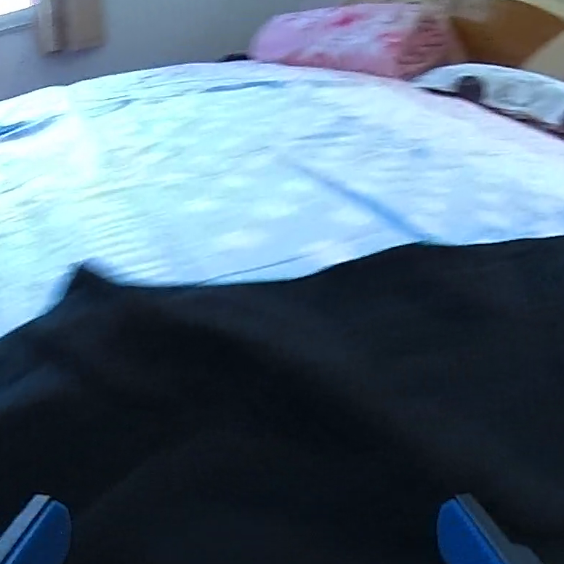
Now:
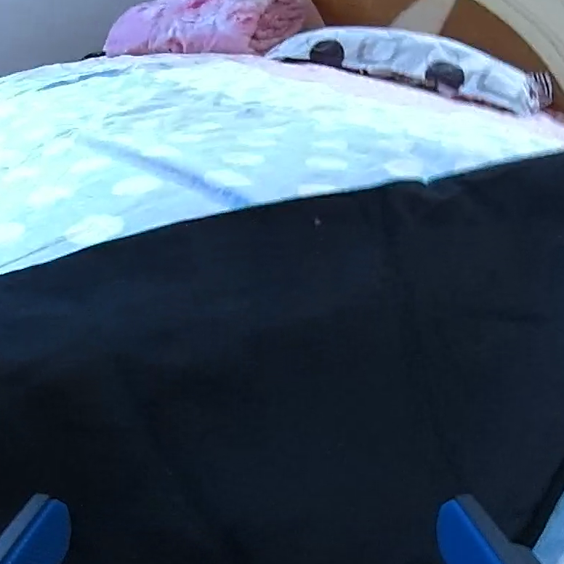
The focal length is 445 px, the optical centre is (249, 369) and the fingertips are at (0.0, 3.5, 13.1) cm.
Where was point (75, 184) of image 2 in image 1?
[293, 203]
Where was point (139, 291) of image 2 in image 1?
[386, 311]
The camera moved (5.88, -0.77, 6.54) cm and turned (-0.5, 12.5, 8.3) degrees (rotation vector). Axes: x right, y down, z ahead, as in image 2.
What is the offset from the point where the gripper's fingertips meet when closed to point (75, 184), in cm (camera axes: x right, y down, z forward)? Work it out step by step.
In image 1: (293, 203)
Lens distortion: too large to triangulate
Depth by eye ≈ 25.9 cm
Right of the camera ≈ -11.5 cm
Down from the camera ≈ -12.2 cm
Offset = (right, down, depth) − fingertips = (-11.5, -12.2, 25.9) − (0.0, 3.5, 13.1) = (-11.5, -15.7, 12.8) cm
Between the fingers? no
